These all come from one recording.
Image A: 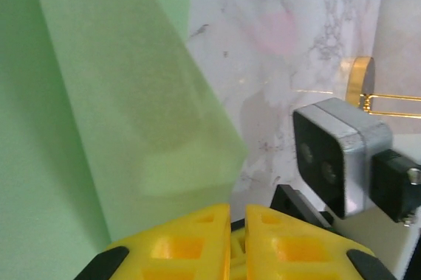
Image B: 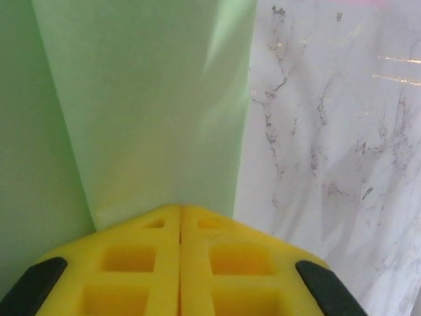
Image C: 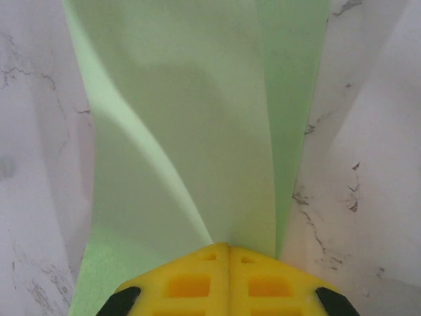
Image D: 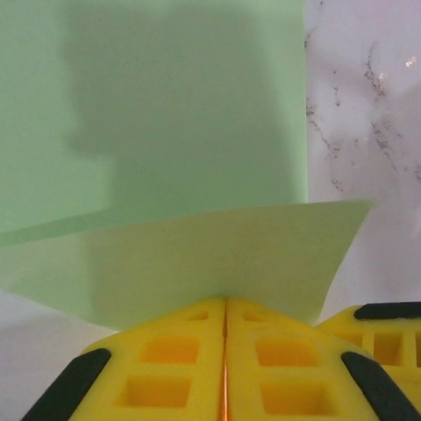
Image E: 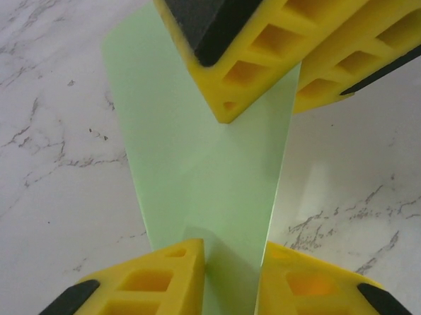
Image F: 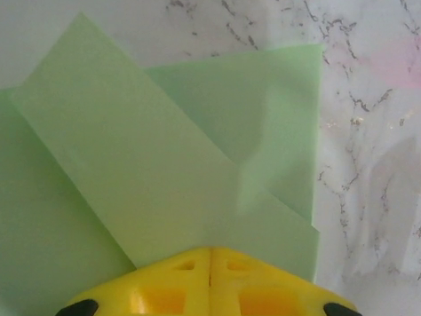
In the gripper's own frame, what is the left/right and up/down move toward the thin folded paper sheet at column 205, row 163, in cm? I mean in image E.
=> left: 0.9, up: 2.3
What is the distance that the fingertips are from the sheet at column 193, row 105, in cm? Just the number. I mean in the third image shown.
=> 5.2
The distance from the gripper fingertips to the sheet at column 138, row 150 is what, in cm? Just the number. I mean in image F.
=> 4.2
